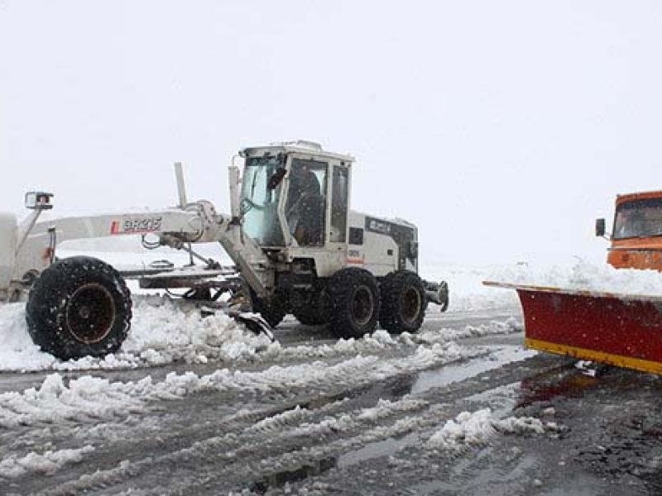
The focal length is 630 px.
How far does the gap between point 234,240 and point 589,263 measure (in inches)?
162

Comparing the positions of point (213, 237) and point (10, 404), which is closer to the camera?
point (10, 404)

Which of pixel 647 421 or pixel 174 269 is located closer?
pixel 647 421

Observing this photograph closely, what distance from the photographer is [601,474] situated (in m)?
3.44

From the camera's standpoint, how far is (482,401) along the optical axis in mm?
5025

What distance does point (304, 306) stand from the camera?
8.66 meters

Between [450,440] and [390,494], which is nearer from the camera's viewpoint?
[390,494]

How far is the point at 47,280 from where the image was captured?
18.6 feet

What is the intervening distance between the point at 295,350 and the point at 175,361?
1.36 metres

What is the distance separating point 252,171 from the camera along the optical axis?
860 centimetres

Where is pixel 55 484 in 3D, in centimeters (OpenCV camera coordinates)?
(-133, 114, 306)

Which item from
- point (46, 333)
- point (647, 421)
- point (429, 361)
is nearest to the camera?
point (647, 421)

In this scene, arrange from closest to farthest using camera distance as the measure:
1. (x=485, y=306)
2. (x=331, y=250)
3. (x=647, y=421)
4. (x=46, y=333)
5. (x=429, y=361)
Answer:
(x=647, y=421), (x=46, y=333), (x=429, y=361), (x=331, y=250), (x=485, y=306)

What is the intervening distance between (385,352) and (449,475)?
4.00 meters

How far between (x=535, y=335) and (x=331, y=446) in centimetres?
425

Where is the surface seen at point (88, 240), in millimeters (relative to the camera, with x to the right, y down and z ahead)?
(-2579, -83, 6739)

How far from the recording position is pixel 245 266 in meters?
7.96

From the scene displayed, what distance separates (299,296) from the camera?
855 cm

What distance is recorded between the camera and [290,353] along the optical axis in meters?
6.89

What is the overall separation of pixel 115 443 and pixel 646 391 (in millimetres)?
4595

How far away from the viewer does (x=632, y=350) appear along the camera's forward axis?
6138 millimetres

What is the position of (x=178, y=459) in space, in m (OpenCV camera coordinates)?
(-0.84, 1.16, 3.46)

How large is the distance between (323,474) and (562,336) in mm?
4471
